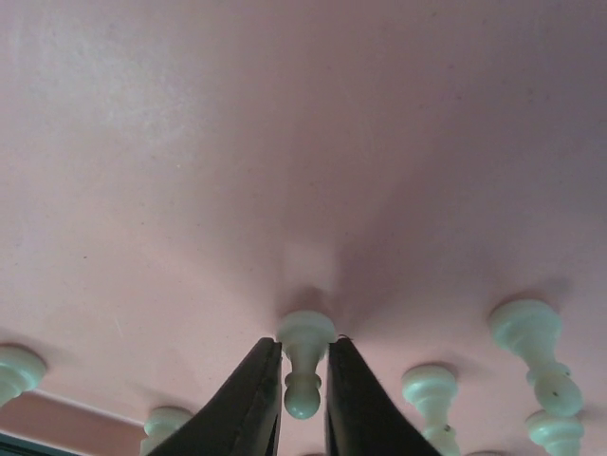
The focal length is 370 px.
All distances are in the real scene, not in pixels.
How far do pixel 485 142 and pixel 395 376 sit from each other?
0.075 metres

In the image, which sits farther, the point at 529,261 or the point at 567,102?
the point at 529,261

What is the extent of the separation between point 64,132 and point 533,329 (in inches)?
4.31

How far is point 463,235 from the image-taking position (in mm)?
79

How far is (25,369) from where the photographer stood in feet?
0.374

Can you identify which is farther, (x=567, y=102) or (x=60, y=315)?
(x=60, y=315)

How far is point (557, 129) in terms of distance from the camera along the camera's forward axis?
64 mm

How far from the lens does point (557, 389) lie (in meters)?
0.075

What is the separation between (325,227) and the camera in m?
0.080

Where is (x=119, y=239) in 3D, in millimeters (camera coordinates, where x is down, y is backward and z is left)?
(3, -86, 43)

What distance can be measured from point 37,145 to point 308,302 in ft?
0.222

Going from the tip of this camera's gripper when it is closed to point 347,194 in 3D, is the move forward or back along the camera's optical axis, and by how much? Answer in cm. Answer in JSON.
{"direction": "back", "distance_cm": 2.1}

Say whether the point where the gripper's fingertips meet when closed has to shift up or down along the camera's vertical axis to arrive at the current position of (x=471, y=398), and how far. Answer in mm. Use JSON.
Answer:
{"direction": "down", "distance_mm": 20}

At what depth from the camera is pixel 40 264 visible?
3.63 inches

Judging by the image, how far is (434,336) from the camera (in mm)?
99

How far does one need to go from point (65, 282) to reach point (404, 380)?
9.8cm

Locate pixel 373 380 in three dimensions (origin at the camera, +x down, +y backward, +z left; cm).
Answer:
(2.8, -6.8, -1.3)

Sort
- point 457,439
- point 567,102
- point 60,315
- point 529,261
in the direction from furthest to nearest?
point 457,439, point 60,315, point 529,261, point 567,102

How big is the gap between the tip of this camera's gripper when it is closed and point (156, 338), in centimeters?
4.5

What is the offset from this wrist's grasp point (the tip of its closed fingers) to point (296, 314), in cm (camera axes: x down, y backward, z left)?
(-1.1, -0.1, 0.3)

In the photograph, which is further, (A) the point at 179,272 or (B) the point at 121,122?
(A) the point at 179,272

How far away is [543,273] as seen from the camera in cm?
8.3

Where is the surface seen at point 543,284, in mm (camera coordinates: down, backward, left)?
(13, -86, -56)

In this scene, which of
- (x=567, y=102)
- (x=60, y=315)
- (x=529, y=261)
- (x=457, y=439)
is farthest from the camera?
(x=457, y=439)

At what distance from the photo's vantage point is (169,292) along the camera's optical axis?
95 millimetres

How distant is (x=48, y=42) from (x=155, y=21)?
0.019 metres
